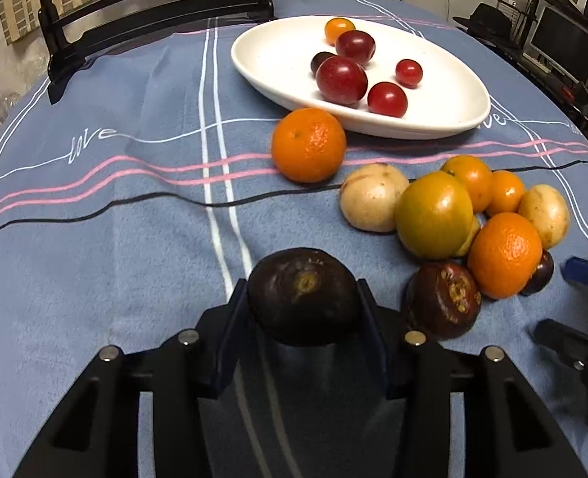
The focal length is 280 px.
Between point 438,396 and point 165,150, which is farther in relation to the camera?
point 165,150

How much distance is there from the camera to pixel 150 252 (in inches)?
5.31

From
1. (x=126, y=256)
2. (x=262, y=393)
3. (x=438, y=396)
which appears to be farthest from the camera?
(x=126, y=256)

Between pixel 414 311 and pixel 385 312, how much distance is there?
0.03 m

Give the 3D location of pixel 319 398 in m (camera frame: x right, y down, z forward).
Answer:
(0.011, 0.070, 0.106)

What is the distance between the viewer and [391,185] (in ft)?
0.44

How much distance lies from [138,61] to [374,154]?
1.046 ft

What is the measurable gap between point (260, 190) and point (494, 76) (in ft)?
1.24

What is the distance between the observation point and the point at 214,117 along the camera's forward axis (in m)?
0.19

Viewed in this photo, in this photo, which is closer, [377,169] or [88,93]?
[377,169]

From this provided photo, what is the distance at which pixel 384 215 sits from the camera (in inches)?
5.31

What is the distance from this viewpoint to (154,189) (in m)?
0.15

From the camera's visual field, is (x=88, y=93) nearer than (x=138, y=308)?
No

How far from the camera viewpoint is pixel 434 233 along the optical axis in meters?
0.11

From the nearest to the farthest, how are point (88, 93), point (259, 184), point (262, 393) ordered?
1. point (262, 393)
2. point (259, 184)
3. point (88, 93)

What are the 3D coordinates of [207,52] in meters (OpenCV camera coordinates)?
(-0.108, -0.224, 0.269)

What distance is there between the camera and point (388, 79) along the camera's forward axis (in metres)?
0.23

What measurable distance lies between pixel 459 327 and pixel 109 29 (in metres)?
0.53

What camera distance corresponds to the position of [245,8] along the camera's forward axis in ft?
1.00

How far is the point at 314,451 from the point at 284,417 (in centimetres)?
2.1

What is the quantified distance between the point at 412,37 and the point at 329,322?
35.5 cm

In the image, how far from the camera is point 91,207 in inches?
5.89

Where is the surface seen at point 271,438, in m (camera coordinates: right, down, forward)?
(-0.010, 0.086, 0.096)
